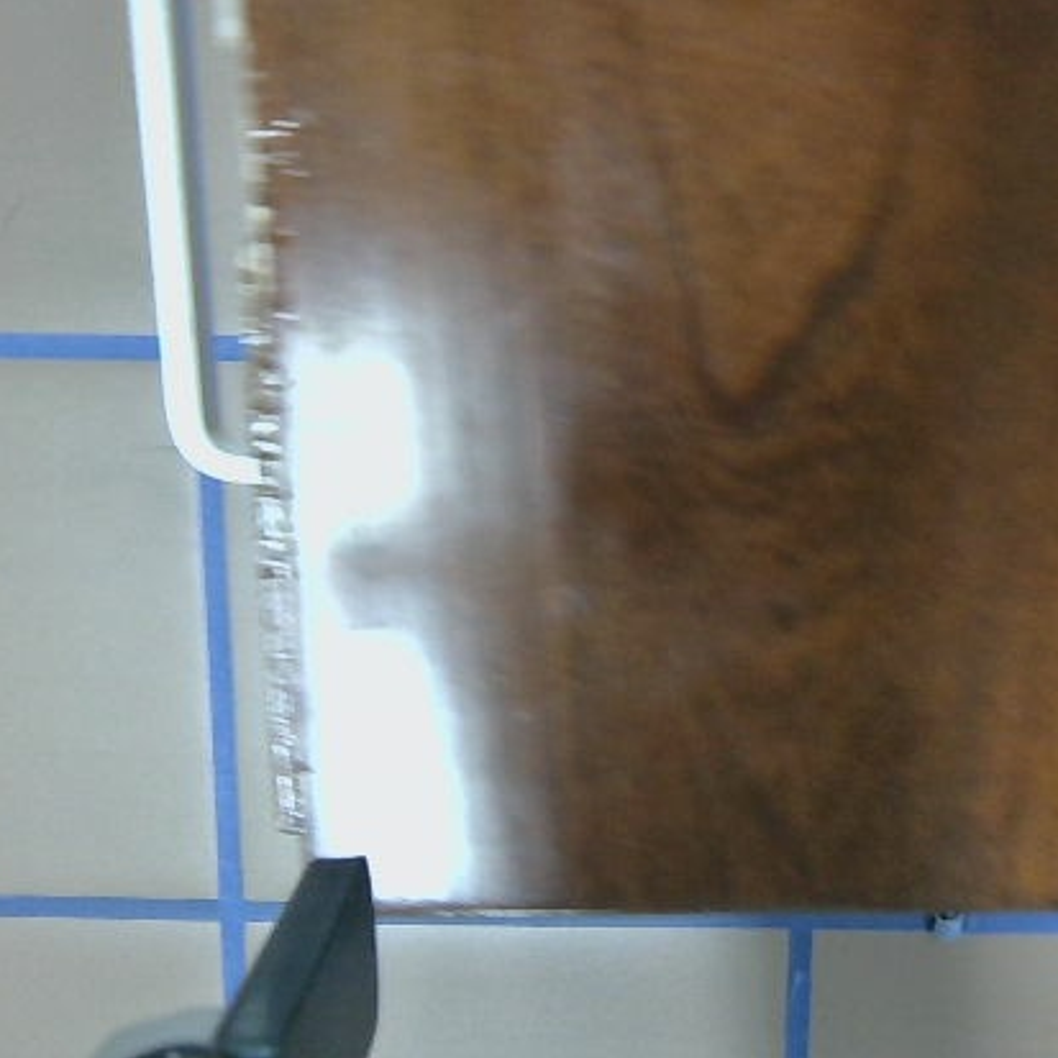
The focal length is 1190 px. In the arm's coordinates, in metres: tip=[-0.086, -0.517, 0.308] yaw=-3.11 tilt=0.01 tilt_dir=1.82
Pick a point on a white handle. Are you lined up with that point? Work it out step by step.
White handle: pixel (180, 367)
Going straight down, the gripper lands at: (693, 654)
Error right in the image ≈ -0.130 m
Error up in the image ≈ 0.063 m
Image right, in the arm's axes = (cos(yaw), sin(yaw)) = (cos(-3.11), sin(-3.11)) = (-1.000, -0.032)
Image up, in the arm's axes = (-sin(yaw), cos(yaw)) = (0.032, -1.000)
Move = error right * image right + error up * image up = -0.130 * (-1.000, -0.032) + 0.063 * (0.032, -1.000) = (0.132, -0.059) m
Goal = tip + move = (-0.086, -0.517) + (0.132, -0.059) = (0.046, -0.576) m
Distance to move = sqrt(0.132^2 + (-0.059)^2) = 0.145 m
Lined up (within 0.02 m)? 0.145 >= 0.02, so no
